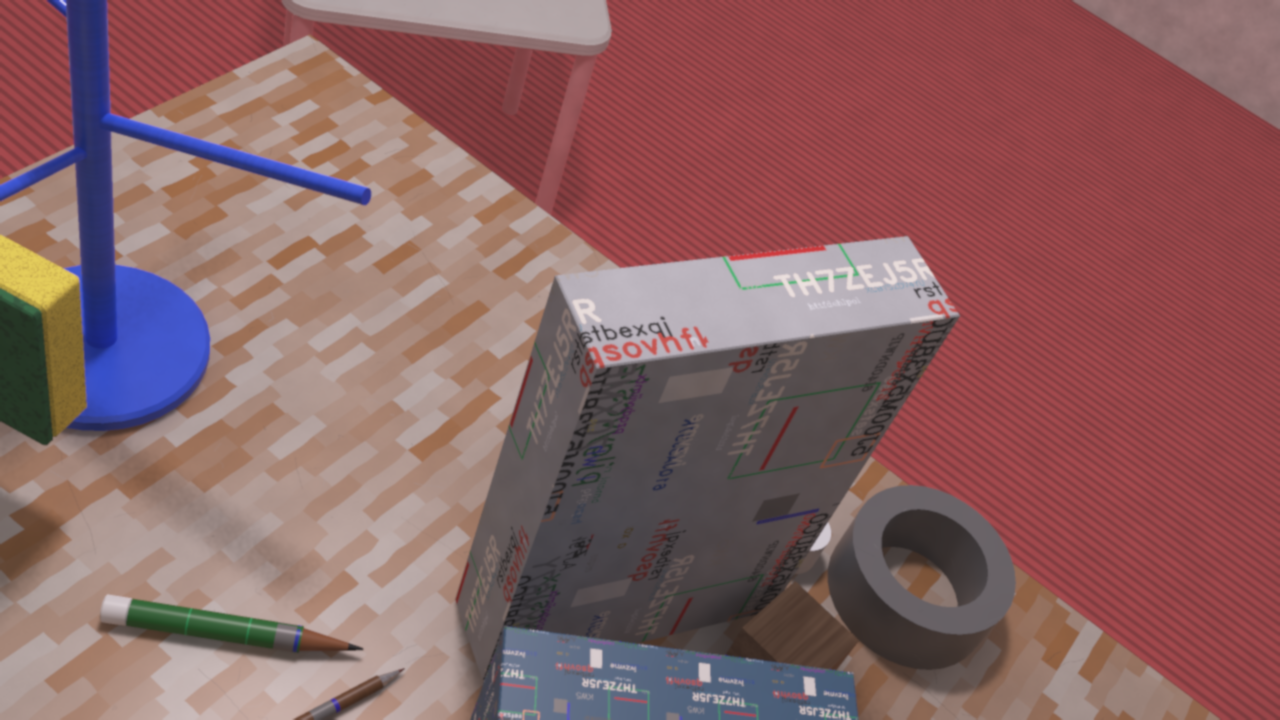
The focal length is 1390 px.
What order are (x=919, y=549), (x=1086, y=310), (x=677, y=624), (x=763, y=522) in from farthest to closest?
(x=1086, y=310) > (x=919, y=549) > (x=677, y=624) > (x=763, y=522)

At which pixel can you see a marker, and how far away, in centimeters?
[217, 626], 79.6 centimeters

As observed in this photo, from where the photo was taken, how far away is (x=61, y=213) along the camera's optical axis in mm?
982

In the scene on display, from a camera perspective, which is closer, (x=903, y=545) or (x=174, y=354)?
(x=174, y=354)

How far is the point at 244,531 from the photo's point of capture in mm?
857

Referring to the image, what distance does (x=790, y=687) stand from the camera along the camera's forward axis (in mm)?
632

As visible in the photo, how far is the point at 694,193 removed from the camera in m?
2.44

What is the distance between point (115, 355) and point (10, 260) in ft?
0.67

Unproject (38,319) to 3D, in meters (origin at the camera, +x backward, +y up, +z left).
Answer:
(-0.687, 0.020, 0.298)

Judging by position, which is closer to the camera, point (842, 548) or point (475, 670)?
point (475, 670)

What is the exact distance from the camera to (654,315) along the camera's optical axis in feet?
2.12

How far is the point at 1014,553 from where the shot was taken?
2.09 metres

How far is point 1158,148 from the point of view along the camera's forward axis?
291.5cm

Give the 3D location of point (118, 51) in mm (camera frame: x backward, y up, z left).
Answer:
(-2290, 510, 861)

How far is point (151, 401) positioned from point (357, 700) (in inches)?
9.48

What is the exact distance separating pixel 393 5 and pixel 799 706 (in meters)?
1.39

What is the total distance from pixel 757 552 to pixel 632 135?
1.74m

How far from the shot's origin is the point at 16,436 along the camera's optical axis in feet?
2.82
